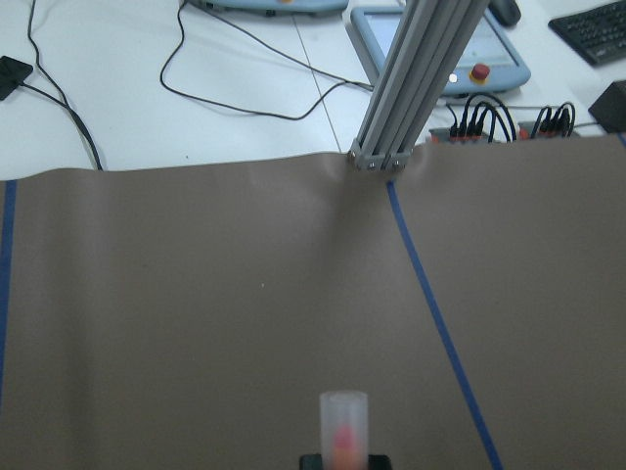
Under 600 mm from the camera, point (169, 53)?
no

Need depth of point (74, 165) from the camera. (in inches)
25.4 in

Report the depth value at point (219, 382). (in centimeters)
41.1 cm

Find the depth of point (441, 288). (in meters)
0.526 m

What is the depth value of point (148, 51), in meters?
0.821 m

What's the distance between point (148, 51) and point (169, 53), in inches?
1.5 in

